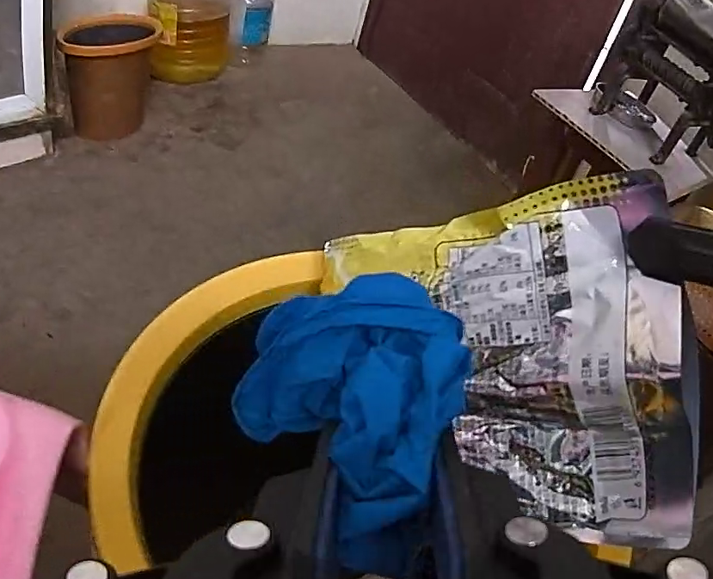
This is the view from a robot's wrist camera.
Operator: distance from camera to the spot at [66, 266]?
(A) 0.89 m
(B) 0.61 m
Robot: A
Operator: Let me know the depth of the spot at [647, 367].
(A) 0.35 m
(B) 0.71 m
(C) 0.09 m
(D) 0.17 m
Robot: D
Operator: At what distance from the camera does the spot at [573, 511] appear?
(A) 0.05 m
(B) 0.20 m
(C) 0.41 m
(D) 0.10 m
Robot: B
Operator: is the spot at [255, 35] more distant from the lens than the spot at [400, 216]
(A) No
(B) Yes
Robot: B
